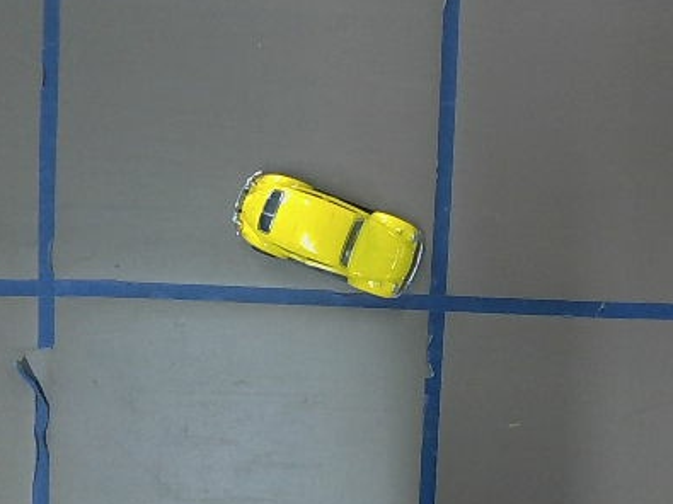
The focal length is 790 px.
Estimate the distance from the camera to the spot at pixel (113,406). 49.4 cm
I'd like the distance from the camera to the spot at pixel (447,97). 48.4 cm
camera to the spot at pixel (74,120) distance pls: 49.5 cm
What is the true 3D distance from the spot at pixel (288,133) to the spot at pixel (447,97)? 9.9 cm
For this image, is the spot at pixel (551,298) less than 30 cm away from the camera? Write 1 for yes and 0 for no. 0
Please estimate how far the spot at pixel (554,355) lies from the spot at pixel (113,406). 27.6 cm
